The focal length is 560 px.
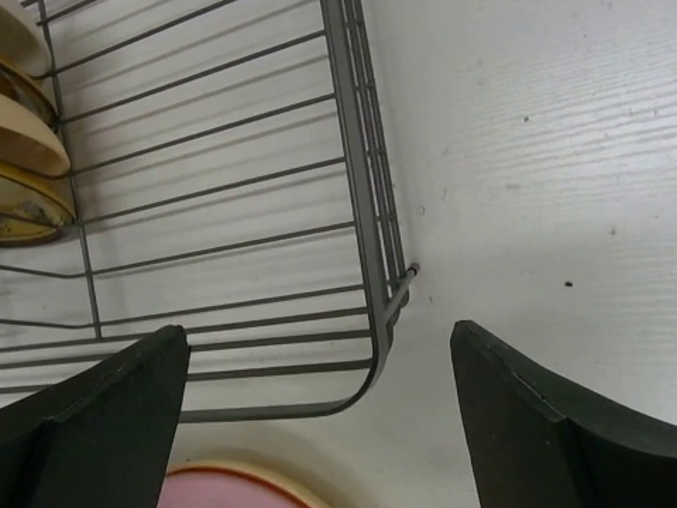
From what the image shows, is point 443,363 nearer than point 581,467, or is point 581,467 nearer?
point 581,467

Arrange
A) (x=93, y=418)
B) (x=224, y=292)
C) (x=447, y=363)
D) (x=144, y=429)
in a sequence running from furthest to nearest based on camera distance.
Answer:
(x=224, y=292) → (x=447, y=363) → (x=144, y=429) → (x=93, y=418)

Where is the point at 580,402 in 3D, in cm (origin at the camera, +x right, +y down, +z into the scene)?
(3.8, 2.3, 8.5)

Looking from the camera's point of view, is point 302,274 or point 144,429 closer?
point 144,429

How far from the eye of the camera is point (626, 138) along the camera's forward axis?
0.227 meters

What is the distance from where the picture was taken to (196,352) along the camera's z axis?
1.056 feet

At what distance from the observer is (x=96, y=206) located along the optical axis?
0.339 meters

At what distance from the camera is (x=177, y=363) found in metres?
0.136

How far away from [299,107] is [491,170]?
10.3cm

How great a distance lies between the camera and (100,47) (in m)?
0.331

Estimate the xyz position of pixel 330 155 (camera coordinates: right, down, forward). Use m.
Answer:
(-0.004, -0.050, 0.279)

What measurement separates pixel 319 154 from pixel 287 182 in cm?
2.4

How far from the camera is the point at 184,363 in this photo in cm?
14.3

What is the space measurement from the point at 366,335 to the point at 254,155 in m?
0.112

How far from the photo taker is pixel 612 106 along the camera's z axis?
0.228 meters

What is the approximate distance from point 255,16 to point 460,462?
25.1 cm

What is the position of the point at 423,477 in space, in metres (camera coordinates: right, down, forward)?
(0.043, 0.112, 0.272)

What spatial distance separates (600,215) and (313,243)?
13.7 centimetres

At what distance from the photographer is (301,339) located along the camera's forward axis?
11.60 inches

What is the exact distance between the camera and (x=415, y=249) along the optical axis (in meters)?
0.266

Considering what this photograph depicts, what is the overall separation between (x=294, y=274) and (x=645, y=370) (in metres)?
0.171

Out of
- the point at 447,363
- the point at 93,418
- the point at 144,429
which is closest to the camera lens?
the point at 93,418
